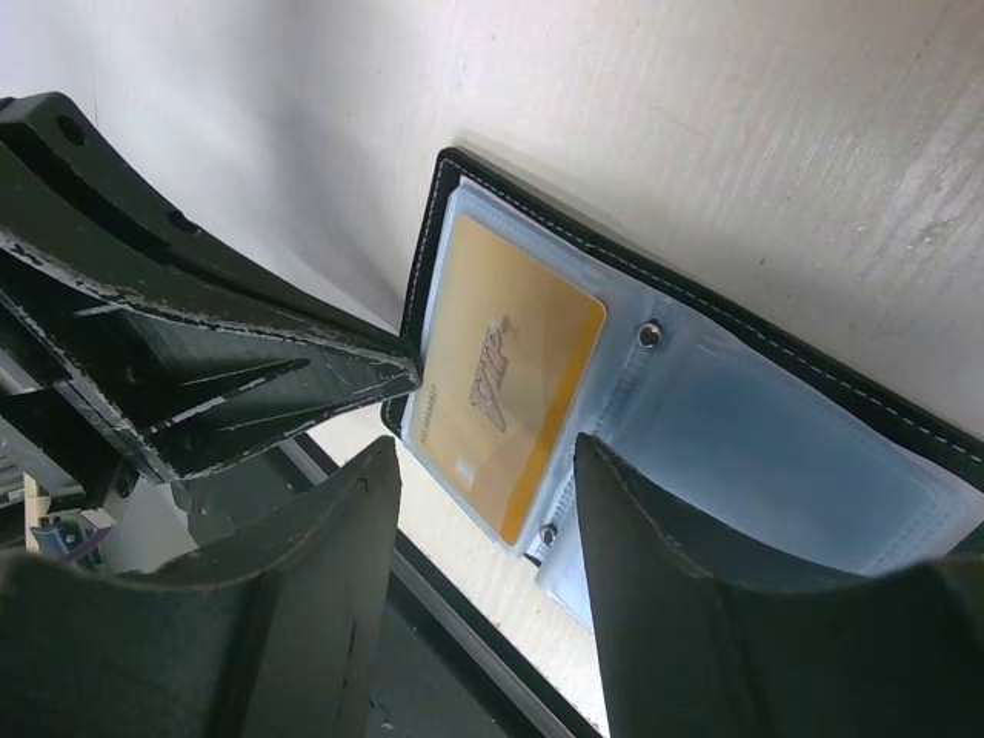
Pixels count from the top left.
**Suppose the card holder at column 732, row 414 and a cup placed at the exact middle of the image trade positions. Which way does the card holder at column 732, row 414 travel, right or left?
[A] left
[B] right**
[A] left

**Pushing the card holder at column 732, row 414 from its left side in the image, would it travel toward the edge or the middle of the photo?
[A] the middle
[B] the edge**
[B] the edge

